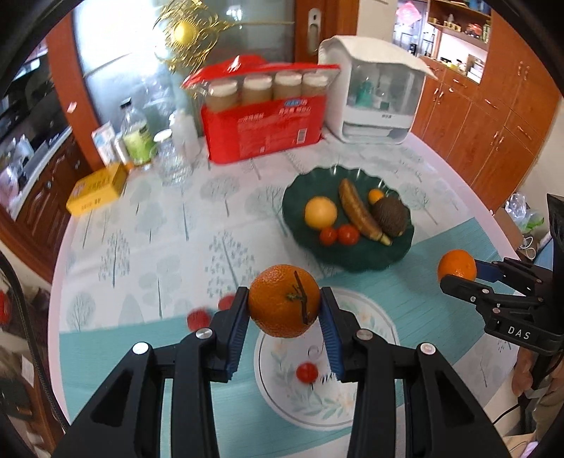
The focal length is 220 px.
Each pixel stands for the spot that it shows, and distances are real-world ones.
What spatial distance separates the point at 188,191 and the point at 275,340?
13.31 inches

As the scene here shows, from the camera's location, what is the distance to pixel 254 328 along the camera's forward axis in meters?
0.273

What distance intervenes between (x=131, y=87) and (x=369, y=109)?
63.6 centimetres

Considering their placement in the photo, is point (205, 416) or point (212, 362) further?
point (212, 362)

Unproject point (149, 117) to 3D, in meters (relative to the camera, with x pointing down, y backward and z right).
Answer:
(-0.324, -0.435, -0.349)

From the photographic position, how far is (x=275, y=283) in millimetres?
104

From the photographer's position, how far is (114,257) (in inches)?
12.81

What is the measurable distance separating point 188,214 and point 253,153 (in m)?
0.205

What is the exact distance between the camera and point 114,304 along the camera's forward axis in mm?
275

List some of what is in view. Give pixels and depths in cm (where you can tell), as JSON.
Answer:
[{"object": "glass", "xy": [169, 160]}, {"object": "small red tomato", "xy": [306, 371], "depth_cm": 22.1}, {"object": "white appliance", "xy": [373, 102], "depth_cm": 43.9}, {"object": "stem", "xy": [303, 298], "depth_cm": 10.0}, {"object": "yellow box", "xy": [96, 188]}, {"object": "white flowered plate", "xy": [377, 316], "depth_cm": 28.0}]

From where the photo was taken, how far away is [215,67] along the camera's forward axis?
29.8 centimetres

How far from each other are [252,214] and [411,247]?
29.8cm

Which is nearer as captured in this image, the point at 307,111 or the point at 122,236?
the point at 122,236

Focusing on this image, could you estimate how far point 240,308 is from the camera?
3.84 inches

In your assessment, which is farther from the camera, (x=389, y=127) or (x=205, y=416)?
(x=389, y=127)

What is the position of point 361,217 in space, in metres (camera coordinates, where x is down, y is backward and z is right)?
(-0.033, -0.329, 0.129)

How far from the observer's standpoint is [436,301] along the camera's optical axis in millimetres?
286

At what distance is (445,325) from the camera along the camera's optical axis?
26.0cm
